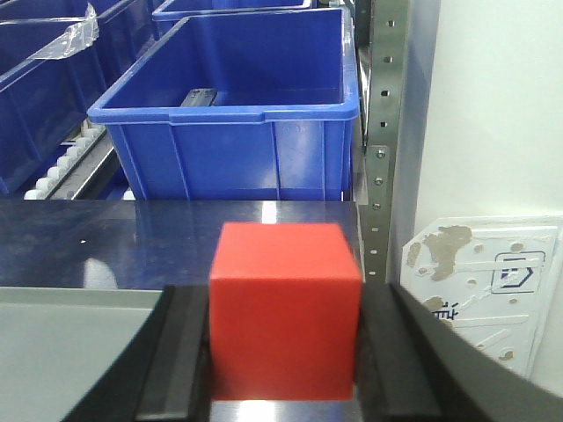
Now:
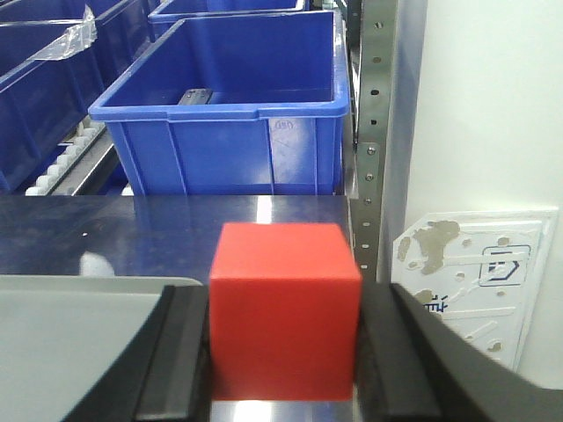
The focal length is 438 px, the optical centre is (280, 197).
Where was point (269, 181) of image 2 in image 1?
[275, 186]
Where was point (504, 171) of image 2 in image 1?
[519, 175]
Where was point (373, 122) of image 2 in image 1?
[383, 124]
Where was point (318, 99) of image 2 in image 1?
[326, 101]
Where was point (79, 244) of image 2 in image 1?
[77, 252]
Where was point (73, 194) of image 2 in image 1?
[73, 198]
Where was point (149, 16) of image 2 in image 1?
[153, 13]
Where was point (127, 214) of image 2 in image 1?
[128, 219]
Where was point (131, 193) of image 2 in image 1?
[132, 198]
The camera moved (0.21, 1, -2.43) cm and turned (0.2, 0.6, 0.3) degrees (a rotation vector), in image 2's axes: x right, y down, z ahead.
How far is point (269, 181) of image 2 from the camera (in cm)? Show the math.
Match in image 1: (275, 186)
Lens distortion: small
Without the rotation = (275, 186) rotated by (-0.2, -0.6, -0.3) degrees = (270, 188)
Shift in y = 188 - 181 = 7 px, too small to triangulate
Depth ~ 62.9 cm
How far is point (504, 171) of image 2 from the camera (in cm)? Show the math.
Match in image 1: (519, 175)
Lens distortion: small
Without the rotation = (519, 175) rotated by (-0.2, -0.6, -0.3) degrees = (513, 175)
Shift in x = 513 - 504 = 9 px, too small to triangulate
Depth ~ 81.1 cm
